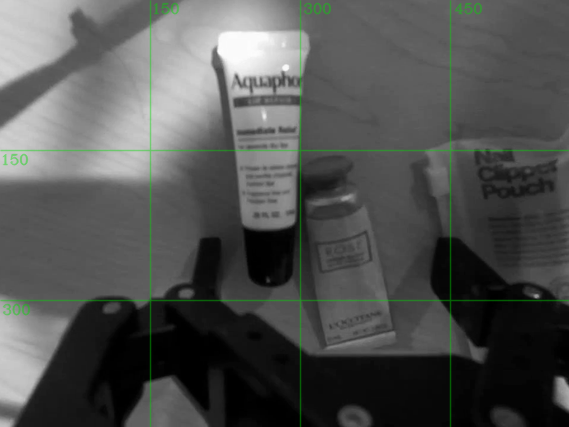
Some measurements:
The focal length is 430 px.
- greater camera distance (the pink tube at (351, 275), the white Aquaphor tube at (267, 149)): the pink tube
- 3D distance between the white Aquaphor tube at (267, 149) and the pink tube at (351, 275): 5.6 cm
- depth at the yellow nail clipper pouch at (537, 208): 15.2 cm
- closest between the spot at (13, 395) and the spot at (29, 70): the spot at (29, 70)
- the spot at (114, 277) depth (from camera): 16.1 cm
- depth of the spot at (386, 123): 15.6 cm
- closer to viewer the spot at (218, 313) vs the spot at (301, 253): the spot at (218, 313)
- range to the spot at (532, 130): 16.1 cm
